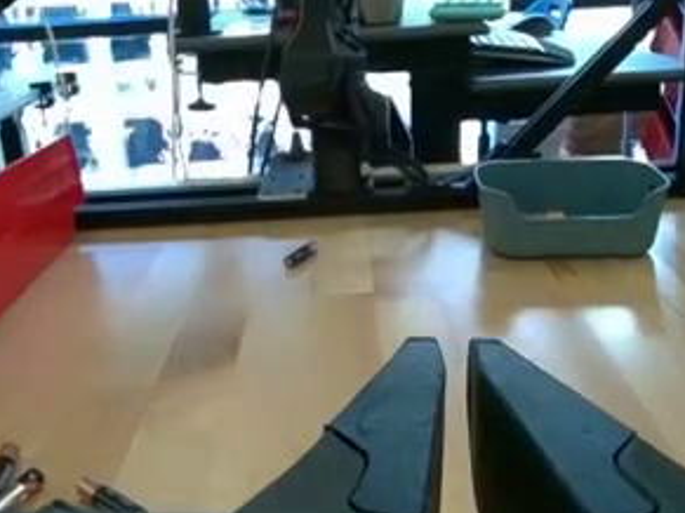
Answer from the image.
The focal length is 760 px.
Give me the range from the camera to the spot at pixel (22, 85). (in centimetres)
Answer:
252.0
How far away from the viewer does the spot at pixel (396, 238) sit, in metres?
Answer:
0.698
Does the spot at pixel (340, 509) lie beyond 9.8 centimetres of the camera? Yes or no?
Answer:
no
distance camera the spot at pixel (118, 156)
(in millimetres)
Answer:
3367
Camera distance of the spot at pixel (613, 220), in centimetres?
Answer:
61.7
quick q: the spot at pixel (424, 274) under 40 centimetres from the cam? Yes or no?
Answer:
no
